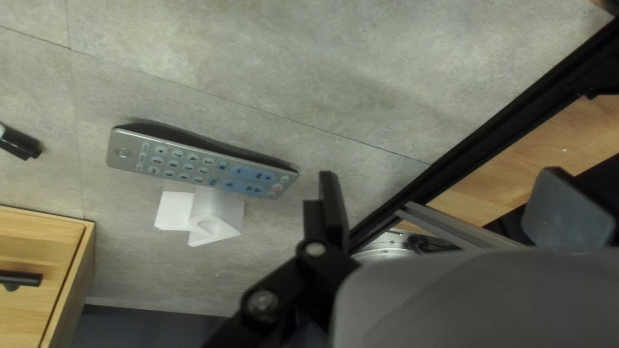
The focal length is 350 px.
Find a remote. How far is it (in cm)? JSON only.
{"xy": [155, 150], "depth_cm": 26.5}
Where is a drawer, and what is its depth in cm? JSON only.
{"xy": [46, 241], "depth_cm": 36.9}
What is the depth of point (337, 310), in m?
0.079
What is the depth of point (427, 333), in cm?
6.9
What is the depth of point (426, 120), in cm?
28.3
